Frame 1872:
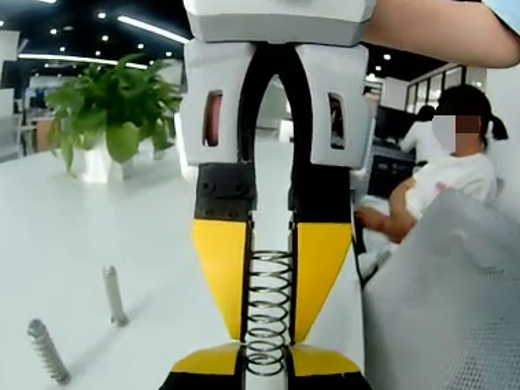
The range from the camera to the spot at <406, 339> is twenty-one centimetres.
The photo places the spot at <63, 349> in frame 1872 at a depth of eighteen centimetres.
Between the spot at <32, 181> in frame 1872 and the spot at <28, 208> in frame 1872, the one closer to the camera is the spot at <28, 208> in frame 1872.
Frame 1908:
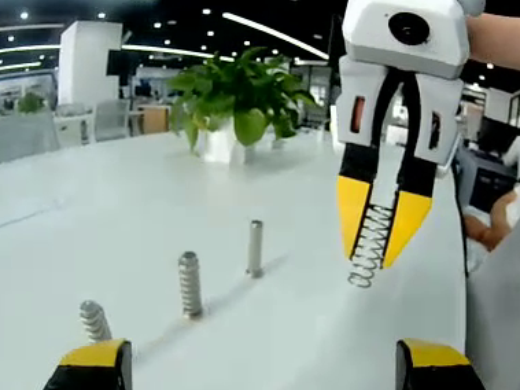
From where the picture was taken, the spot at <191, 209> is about forty-four centimetres away.
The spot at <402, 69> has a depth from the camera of sixteen centimetres.
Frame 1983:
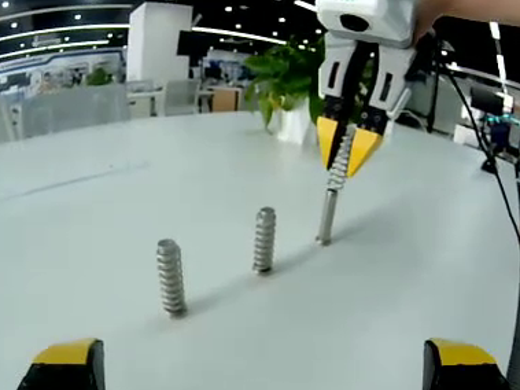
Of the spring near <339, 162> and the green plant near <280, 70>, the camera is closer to the spring.
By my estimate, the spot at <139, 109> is two hundred seventy-eight centimetres from the camera.
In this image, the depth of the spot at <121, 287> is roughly twenty-one centimetres.
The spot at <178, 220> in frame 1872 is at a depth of forty-seven centimetres.
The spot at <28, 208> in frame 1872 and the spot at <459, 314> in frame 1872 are sixty-seven centimetres apart.
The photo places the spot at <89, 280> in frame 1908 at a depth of twenty-five centimetres.
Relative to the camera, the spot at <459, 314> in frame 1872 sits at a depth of eighteen centimetres.
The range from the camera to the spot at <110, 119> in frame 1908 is two hundred seventy-six centimetres.
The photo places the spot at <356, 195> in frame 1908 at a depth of sixteen centimetres.
